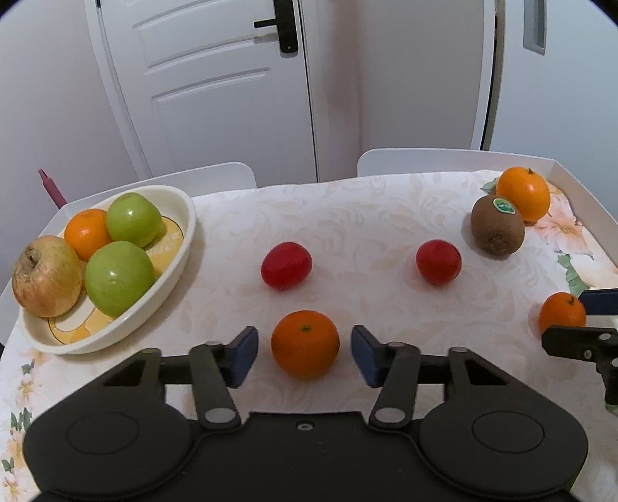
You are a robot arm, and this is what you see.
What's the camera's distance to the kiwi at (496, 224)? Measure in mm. ~184 millimeters
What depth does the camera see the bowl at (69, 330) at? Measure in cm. ~17.8 centimeters
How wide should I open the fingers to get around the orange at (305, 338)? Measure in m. ~0.036 meters
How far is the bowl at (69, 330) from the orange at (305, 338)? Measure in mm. ~204 millimeters
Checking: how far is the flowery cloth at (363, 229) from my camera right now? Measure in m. ~0.236 meters
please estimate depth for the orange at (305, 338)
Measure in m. ~0.141 meters
